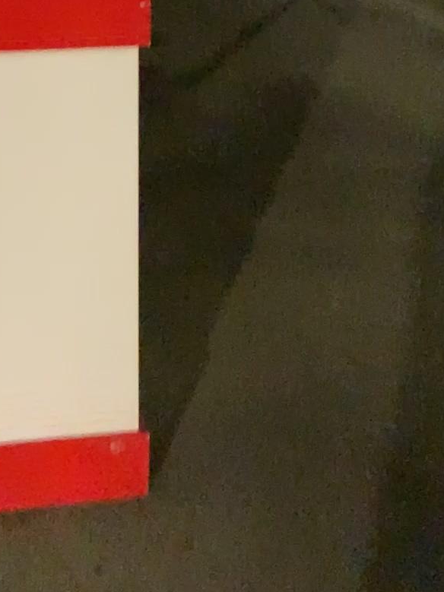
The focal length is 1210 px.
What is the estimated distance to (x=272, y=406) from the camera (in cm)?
298

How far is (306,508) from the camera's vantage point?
2585 millimetres

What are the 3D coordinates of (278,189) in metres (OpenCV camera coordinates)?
(0.21, -0.39, 4.41)

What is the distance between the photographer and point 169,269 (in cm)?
371

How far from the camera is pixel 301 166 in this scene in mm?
4638

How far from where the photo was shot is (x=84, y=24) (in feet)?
7.16

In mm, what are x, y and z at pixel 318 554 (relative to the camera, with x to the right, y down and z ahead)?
(184, 496, 2448)

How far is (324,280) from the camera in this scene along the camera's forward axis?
3.71 metres

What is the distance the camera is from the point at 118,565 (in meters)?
2.36

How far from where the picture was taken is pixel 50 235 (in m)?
2.33

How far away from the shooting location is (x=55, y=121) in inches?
88.1
